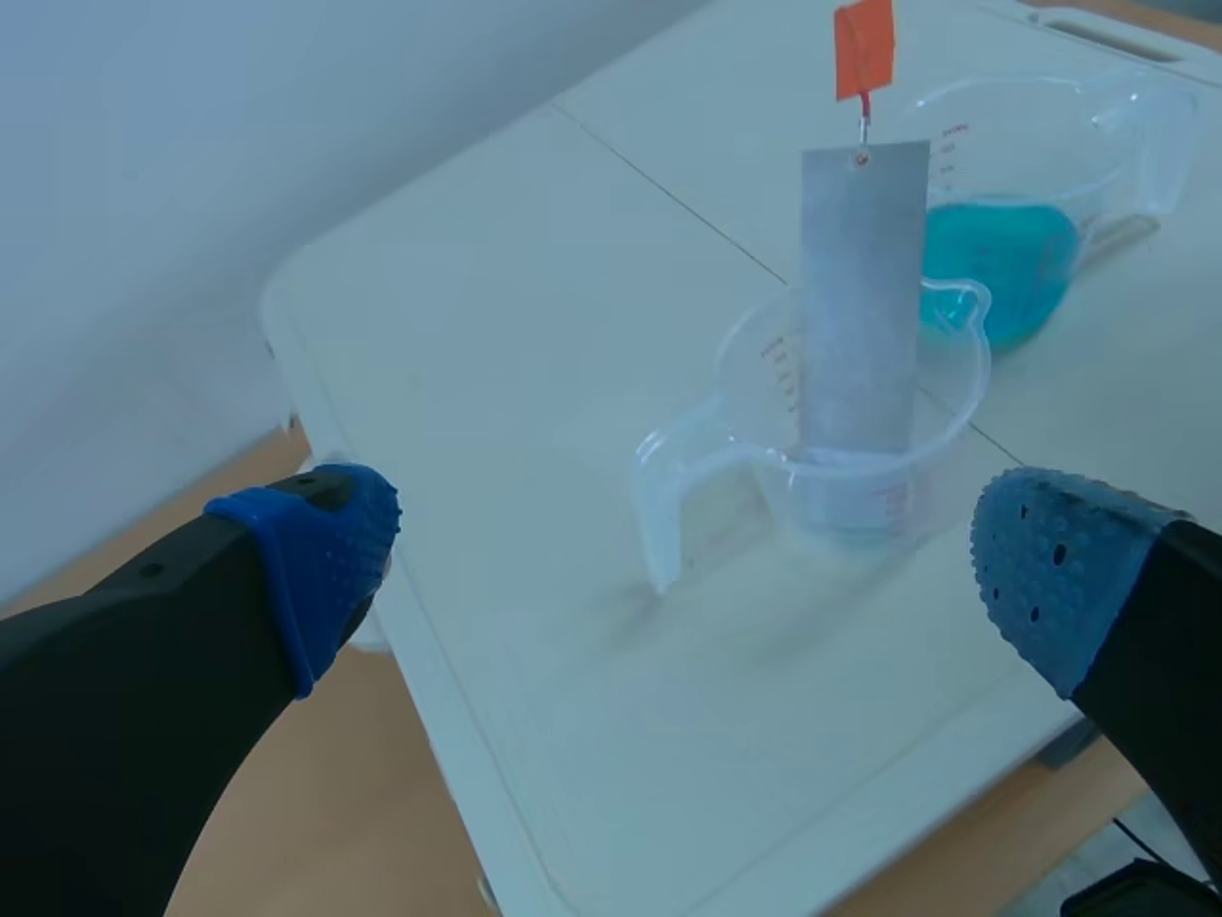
How long is the plate located at (863, 316) from one end to the other? Tell me briefly.
Answer: About 122mm, I think.
What's the grasp width for the plate located at (863, 316)? Tell me briefly.
Answer: I'd say 44mm.
